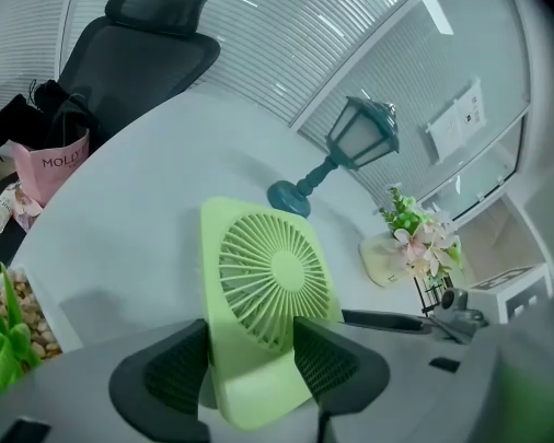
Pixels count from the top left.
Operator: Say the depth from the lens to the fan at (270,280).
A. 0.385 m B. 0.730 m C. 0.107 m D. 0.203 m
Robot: C. 0.107 m
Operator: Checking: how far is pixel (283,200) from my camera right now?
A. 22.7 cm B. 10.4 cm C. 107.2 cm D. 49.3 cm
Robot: A. 22.7 cm
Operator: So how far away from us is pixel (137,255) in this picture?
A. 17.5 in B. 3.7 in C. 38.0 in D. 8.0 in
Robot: B. 3.7 in
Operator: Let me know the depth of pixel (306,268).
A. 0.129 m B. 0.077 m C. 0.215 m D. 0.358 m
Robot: A. 0.129 m
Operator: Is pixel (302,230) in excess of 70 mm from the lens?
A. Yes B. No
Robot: A. Yes
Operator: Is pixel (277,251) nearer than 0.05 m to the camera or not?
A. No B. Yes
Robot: A. No
